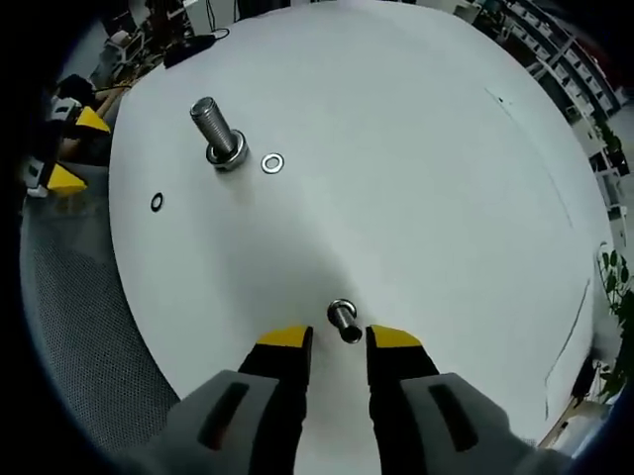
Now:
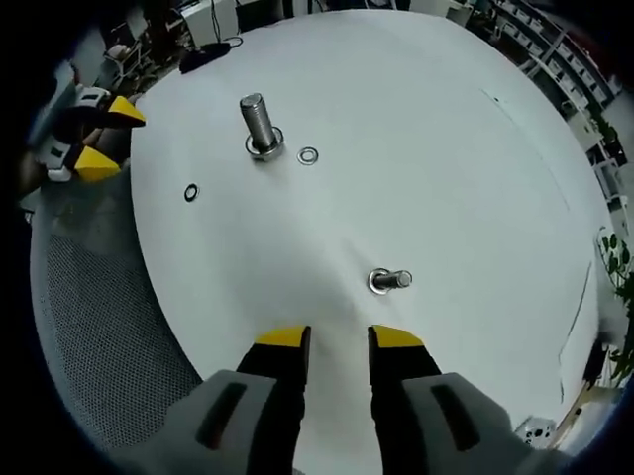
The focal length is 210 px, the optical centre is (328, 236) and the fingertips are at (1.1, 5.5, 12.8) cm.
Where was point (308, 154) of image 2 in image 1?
[273, 161]
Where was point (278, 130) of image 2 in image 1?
[240, 134]
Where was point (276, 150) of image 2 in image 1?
[238, 158]
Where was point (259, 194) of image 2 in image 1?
[219, 207]
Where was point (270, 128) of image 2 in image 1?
[230, 133]
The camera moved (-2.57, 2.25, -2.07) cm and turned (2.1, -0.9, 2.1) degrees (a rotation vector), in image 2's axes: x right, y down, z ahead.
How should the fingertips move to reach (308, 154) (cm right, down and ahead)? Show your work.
In image 1: (273, 161)
Lens distortion: small
Without the rotation = (273, 161) rotated by (-2.1, 0.9, -2.1) degrees = (275, 172)
Parallax in x = 275 - 308 = -33 px
Pixels from centre = 275 - 328 = -53 px
Depth = (focal length * move right - pixels from centre * move ahead) / parallax = (210 * (-2.57) - (-53) * (-2.07)) / (-33) = (-539.7 - 109.71) / (-33) = -649.41 / (-33) = 19.7 cm
Right of the camera ~ -2.0 cm
Down from the camera ~ -8.2 cm
Offset = (right, down, depth) - fingertips = (-2.0, -8.2, 19.7) - (1.1, 5.5, 12.8) = (-3.1, -13.7, 6.9) cm
Between the fingers? no
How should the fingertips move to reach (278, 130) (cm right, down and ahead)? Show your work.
In image 1: (240, 134)
Lens distortion: too large to triangulate
Depth ~ 17.6 cm
Right of the camera ~ -4.7 cm
Down from the camera ~ -10.1 cm
Offset = (right, down, depth) - fingertips = (-4.7, -10.1, 17.6) - (1.1, 5.5, 12.8) = (-5.8, -15.6, 4.8) cm
Between the fingers? no
